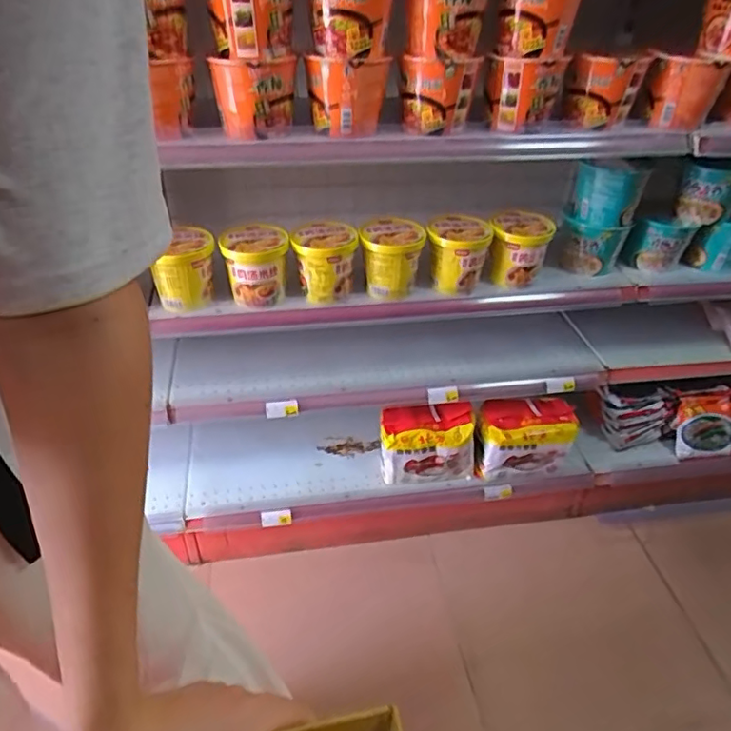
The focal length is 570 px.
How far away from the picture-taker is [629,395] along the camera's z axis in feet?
4.40

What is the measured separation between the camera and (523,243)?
987 mm

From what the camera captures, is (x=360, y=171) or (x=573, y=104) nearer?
(x=573, y=104)

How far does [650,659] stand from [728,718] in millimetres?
155

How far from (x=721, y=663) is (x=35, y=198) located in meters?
1.35

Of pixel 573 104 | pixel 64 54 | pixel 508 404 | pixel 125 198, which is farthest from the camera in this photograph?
pixel 508 404

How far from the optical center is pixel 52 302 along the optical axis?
0.844ft

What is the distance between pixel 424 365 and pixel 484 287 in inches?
8.13

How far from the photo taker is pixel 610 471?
1282mm

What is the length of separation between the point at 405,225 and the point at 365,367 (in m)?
0.30

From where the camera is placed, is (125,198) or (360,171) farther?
(360,171)

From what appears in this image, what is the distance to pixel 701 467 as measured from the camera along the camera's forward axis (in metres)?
1.26

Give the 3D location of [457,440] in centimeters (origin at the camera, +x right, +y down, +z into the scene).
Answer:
(18.7, 15.2, 116.0)

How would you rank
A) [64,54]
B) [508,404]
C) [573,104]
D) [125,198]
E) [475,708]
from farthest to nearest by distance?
1. [508,404]
2. [475,708]
3. [573,104]
4. [125,198]
5. [64,54]

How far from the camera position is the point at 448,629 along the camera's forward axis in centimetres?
113.6

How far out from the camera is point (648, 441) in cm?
131.7

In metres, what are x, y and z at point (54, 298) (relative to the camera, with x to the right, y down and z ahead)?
(-0.140, -0.030, 0.257)

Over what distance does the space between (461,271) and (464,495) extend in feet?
1.69

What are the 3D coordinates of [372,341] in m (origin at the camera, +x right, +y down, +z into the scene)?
(0.015, -0.050, 1.182)

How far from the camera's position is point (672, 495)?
131.5 centimetres

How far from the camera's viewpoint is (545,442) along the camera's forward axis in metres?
1.17

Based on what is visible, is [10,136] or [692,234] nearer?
[10,136]

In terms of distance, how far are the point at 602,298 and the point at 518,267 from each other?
15.9cm
